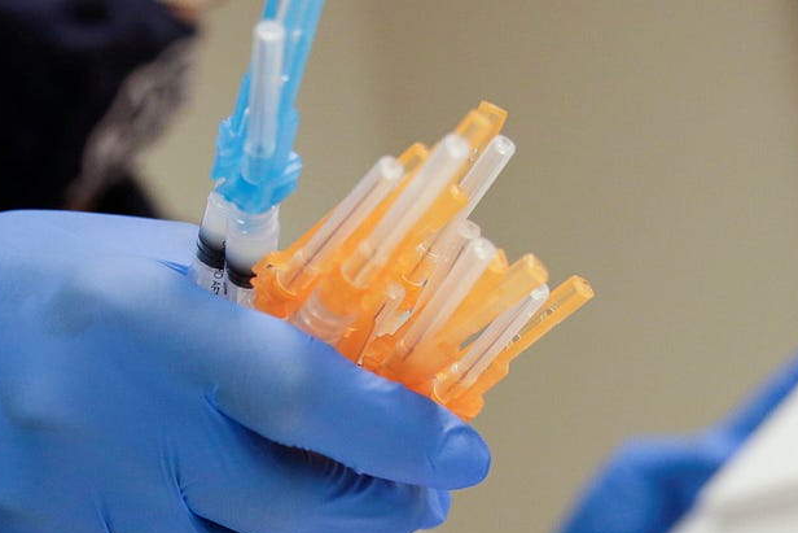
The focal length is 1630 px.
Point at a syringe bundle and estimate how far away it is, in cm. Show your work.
Position in the image: (421, 272)
Edges: (259, 272), (591, 289)
Apparent span = √((591 − 259)² + (289 − 272)²) = 332 px
Actual span ≈ 8.5 cm
Depth = focal length × actual span ÷ apparent span = 1630 × 8.5 ÷ 332 = 41.7 cm
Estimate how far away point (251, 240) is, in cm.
41.7
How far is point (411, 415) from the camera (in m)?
0.433
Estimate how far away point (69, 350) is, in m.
0.438
